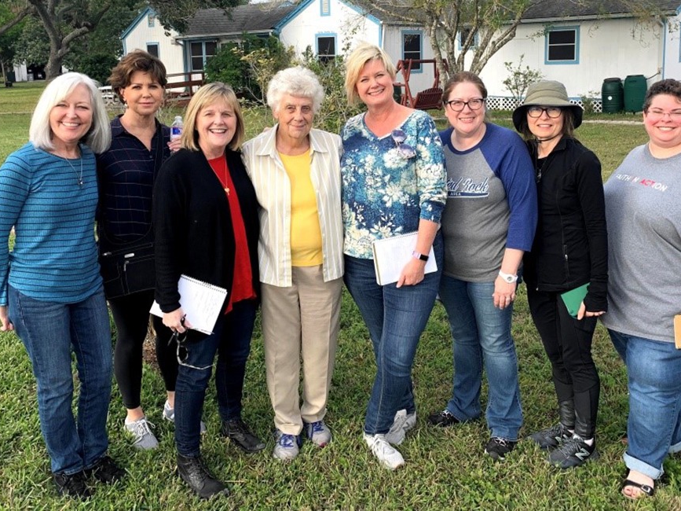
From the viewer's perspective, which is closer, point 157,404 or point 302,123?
point 302,123

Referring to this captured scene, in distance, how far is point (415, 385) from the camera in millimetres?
4368

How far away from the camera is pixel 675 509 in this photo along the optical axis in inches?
119

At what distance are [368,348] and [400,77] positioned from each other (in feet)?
67.4

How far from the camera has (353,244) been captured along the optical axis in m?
3.29

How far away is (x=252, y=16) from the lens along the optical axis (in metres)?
30.2

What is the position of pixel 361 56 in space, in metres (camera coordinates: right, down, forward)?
(0.09, -0.87, 3.11)

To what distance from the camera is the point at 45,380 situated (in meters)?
3.05

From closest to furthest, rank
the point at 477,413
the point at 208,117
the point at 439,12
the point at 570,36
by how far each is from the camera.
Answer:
the point at 208,117
the point at 477,413
the point at 439,12
the point at 570,36

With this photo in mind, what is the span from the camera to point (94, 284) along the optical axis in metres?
3.12

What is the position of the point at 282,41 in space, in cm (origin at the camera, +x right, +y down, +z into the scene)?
(-218, -807, 2701)

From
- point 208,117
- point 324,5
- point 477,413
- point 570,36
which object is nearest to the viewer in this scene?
point 208,117

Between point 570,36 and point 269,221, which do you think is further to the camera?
point 570,36

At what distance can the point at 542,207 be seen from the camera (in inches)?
123

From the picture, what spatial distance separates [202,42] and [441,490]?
30.2 metres

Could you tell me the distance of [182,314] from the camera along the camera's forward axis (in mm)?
3079

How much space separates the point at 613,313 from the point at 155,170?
215 cm

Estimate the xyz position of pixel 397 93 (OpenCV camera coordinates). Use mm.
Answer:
(1711, -4828, 21184)

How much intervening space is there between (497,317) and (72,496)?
2080mm

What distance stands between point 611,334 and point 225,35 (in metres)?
28.5

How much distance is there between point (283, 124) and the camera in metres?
3.16

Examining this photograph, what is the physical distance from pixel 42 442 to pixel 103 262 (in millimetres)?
1157

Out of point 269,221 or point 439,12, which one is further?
point 439,12
